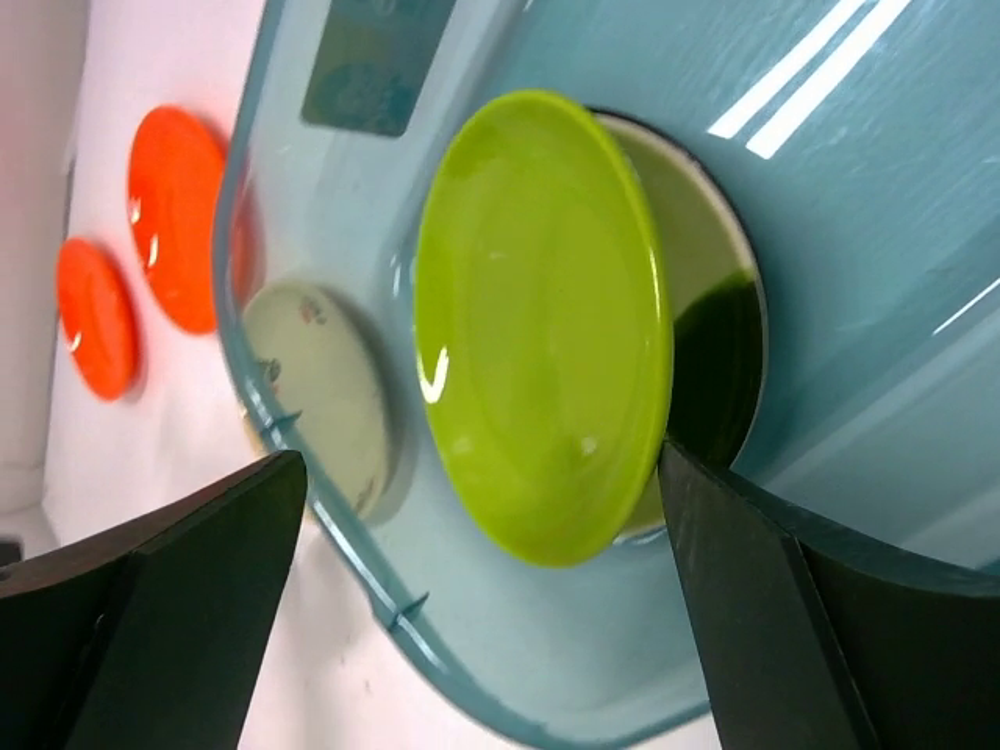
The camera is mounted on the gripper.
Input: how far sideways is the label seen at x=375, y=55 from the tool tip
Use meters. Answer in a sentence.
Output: Relative to the jaws, the side-to-side position of the label seen at x=375, y=55 is 0.041 meters left.
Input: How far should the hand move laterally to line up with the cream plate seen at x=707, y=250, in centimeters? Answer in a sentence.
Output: Centering the tool tip on the cream plate seen at x=707, y=250 calls for a sideways translation of 6.6 centimeters right.
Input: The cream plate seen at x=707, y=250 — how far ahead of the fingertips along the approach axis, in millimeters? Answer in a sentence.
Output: Counting only the direction the gripper points, the cream plate seen at x=707, y=250 is ahead of the jaw tips by 65 millimeters.
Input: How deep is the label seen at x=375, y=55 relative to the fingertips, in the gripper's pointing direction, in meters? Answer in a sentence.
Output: In the pointing direction, the distance still to close between the jaws and the label seen at x=375, y=55 is 0.157 meters.
